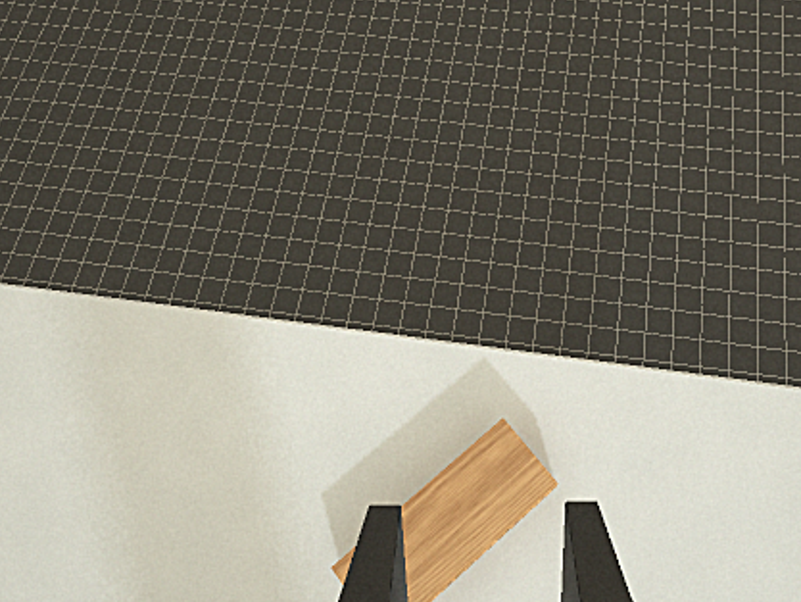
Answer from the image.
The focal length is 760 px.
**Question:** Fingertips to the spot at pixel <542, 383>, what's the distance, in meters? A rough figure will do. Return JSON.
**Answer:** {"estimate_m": 0.30}

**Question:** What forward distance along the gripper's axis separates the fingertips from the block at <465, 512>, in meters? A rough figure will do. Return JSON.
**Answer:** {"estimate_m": 0.20}

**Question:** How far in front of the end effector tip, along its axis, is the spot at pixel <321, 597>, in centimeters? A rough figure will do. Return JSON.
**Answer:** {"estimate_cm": 18}

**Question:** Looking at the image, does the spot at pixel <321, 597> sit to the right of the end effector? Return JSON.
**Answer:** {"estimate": false}

